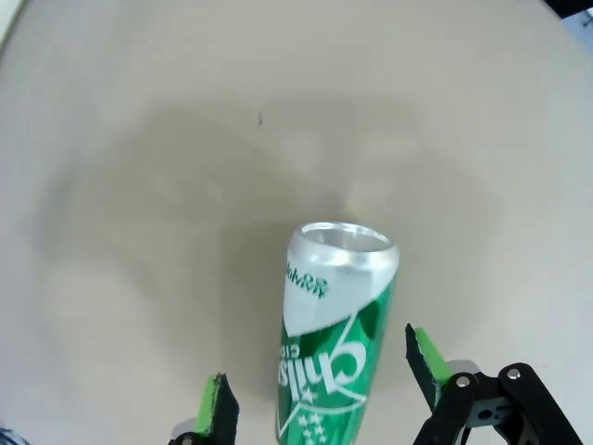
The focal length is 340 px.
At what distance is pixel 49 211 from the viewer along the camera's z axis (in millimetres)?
167

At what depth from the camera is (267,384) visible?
0.211 meters

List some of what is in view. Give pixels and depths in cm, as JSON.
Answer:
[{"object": "can", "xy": [335, 337], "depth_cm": 14.5}]

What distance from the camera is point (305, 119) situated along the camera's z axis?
6.43 inches

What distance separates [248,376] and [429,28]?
0.787 feet

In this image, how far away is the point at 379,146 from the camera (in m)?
0.170

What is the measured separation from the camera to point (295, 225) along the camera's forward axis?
0.179 metres

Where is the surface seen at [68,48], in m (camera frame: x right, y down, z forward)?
(-0.126, -0.103, 0.141)

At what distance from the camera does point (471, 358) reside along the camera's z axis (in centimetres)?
22.0

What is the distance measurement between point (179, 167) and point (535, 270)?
25.0 centimetres

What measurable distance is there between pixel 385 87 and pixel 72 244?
0.656ft

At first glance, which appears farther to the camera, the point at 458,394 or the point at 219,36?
the point at 219,36

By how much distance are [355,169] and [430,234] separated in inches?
2.39

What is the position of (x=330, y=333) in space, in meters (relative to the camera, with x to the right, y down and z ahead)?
(0.018, 0.046, 0.145)

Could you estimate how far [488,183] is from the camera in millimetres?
179

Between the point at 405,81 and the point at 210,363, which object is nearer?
the point at 405,81

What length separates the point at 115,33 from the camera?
142mm

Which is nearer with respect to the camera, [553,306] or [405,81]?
[405,81]
